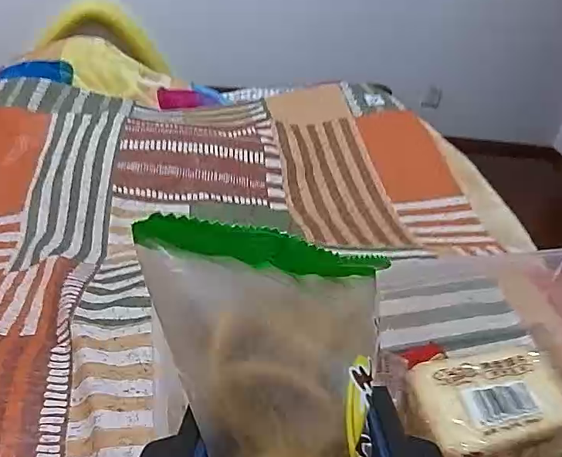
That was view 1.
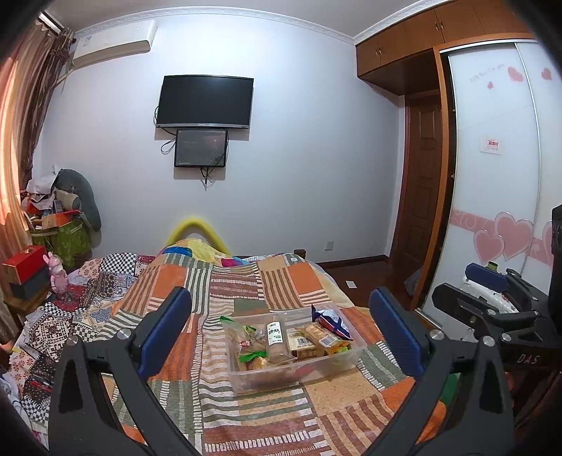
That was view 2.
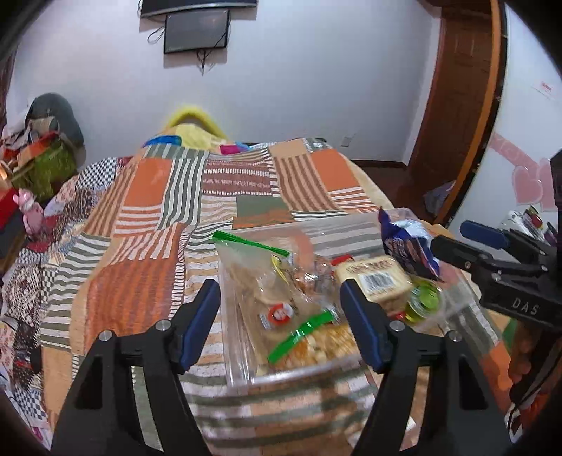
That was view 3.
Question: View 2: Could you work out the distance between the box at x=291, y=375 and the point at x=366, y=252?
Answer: Approximately 221.3 cm.

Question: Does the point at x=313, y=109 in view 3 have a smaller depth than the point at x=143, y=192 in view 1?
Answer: No.

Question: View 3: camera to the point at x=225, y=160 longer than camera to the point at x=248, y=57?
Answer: No.

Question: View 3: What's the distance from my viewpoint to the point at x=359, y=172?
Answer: Approximately 58.7 cm.

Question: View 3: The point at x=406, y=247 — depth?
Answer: Approximately 19.4 cm.

